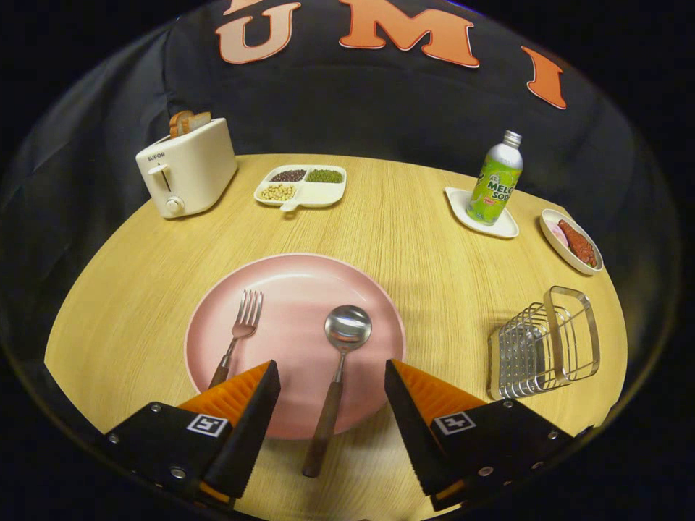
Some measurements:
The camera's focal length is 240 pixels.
camera range to the green soda bottle at (496, 181): 11 in
the metal spoon at (348, 328) distance to camera: 8 in
farther of pixel (189, 337) and pixel (224, 398): pixel (189, 337)
distance camera to pixel (265, 174): 19 in
the metal fork at (239, 333)/the pink plate at (297, 286) farther from lens: the pink plate
